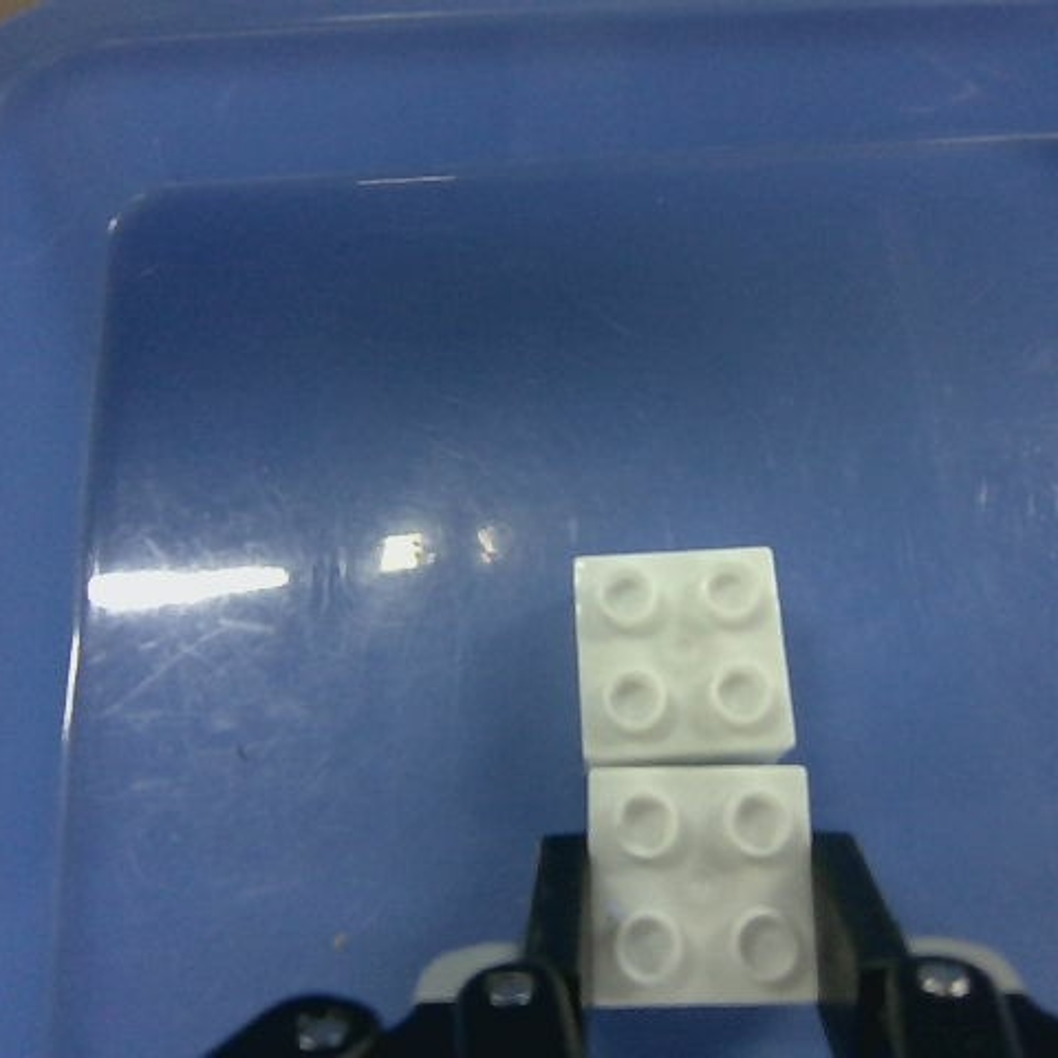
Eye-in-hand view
**Question:** I need to know whether the block at pixel 684,671 is narrow enough for fingers that open to 0.5 inches. Is it?
[a] No
[b] Yes
**Answer:** [a] No

**Question:** Say whether the block at pixel 684,671 appears up or down from the blue tray at pixel 336,318 in the image.
[a] up
[b] down
**Answer:** [b] down

**Question:** Could you check if the blue tray at pixel 336,318 is to the left or right of the block at pixel 684,671 in this image?
[a] left
[b] right
**Answer:** [a] left

